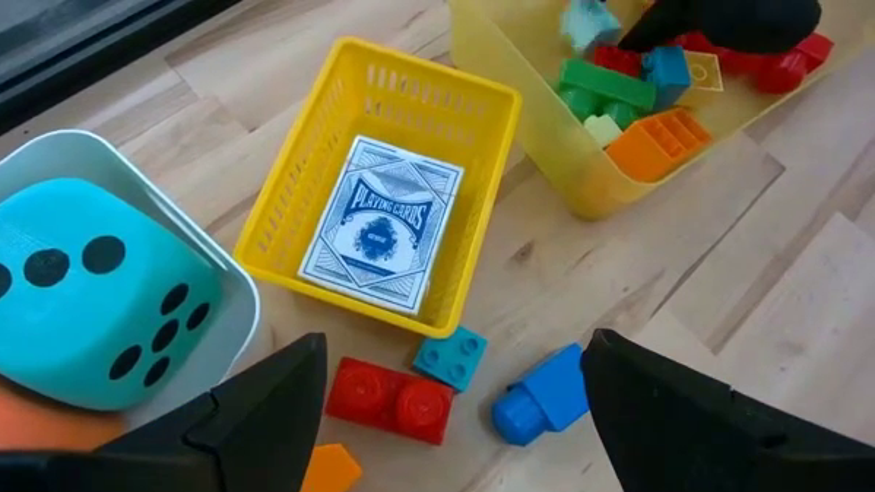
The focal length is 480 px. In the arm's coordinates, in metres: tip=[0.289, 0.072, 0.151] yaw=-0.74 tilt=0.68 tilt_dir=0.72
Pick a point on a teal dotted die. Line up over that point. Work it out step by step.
Teal dotted die: at (72, 292)
Where the gripper would land: (409, 391)
Error right in the image ~ -0.139 m
Error up in the image ~ 0.033 m
Image right, in the arm's axes = (cos(yaw), sin(yaw)) = (cos(-0.74), sin(-0.74)) = (0.738, -0.674)
Image up, in the arm's axes = (-sin(yaw), cos(yaw)) = (0.674, 0.738)
Move = error right * image right + error up * image up = -0.139 * (0.738, -0.674) + 0.033 * (0.674, 0.738) = (-0.080, 0.118) m
Target = tip + move = (0.289, 0.072) + (-0.080, 0.118) = (0.209, 0.190) m
Length of the move = sqrt((-0.080)**2 + 0.118**2) = 0.143 m
Lined up before the move (within 0.02 m)? 0.143 >= 0.02, so no
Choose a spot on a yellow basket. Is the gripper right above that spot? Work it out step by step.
Yellow basket: at (377, 88)
Where the gripper would land: (409, 391)
Error right in the image ~ -0.020 m
Error up in the image ~ 0.184 m
Image right, in the arm's axes = (cos(yaw), sin(yaw)) = (cos(-0.74), sin(-0.74)) = (0.738, -0.674)
Image up, in the arm's axes = (-sin(yaw), cos(yaw)) = (0.674, 0.738)
Move = error right * image right + error up * image up = -0.020 * (0.738, -0.674) + 0.184 * (0.674, 0.738) = (0.109, 0.149) m
Target = tip + move = (0.289, 0.072) + (0.109, 0.149) = (0.398, 0.221) m
Length of the move = sqrt(0.109**2 + 0.149**2) = 0.185 m
Lined up (within 0.02 m)? 0.185 >= 0.02, so no
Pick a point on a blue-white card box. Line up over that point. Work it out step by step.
Blue-white card box: at (384, 224)
Where the gripper would land: (409, 391)
Error right in the image ~ -0.014 m
Error up in the image ~ 0.088 m
Image right, in the arm's axes = (cos(yaw), sin(yaw)) = (cos(-0.74), sin(-0.74)) = (0.738, -0.674)
Image up, in the arm's axes = (-sin(yaw), cos(yaw)) = (0.674, 0.738)
Move = error right * image right + error up * image up = -0.014 * (0.738, -0.674) + 0.088 * (0.674, 0.738) = (0.049, 0.074) m
Target = tip + move = (0.289, 0.072) + (0.049, 0.074) = (0.338, 0.146) m
Length of the move = sqrt(0.049**2 + 0.074**2) = 0.089 m
Lined up before the move (within 0.02 m)? 0.089 >= 0.02, so no
